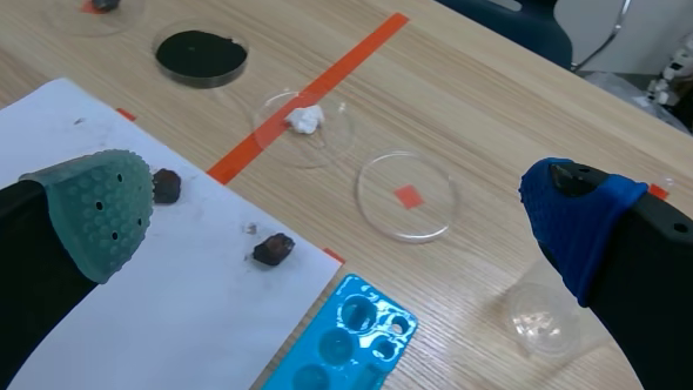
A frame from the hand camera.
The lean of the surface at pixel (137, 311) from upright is 90°.
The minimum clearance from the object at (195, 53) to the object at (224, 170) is 5.1 cm.
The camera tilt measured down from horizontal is 56°.
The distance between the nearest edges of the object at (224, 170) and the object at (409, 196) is 11.5 cm.
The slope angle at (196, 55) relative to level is 3°.
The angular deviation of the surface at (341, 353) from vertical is 83°.
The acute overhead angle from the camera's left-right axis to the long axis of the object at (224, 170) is 56°.
